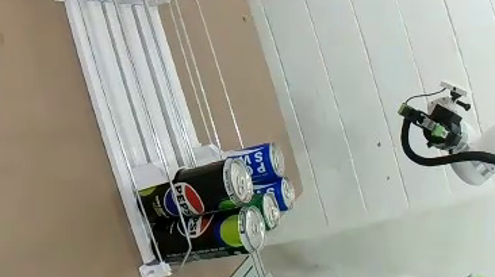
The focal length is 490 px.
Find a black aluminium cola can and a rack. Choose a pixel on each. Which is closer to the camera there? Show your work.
Black aluminium cola can: at (227, 233), depth ≈ 54.9 cm
Rack: at (115, 18), depth ≈ 64.3 cm
Compare the depths: 54.9 < 64.3
Closer: black aluminium cola can
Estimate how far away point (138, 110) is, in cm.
65.1
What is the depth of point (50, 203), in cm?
47.9
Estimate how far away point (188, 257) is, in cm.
58.9
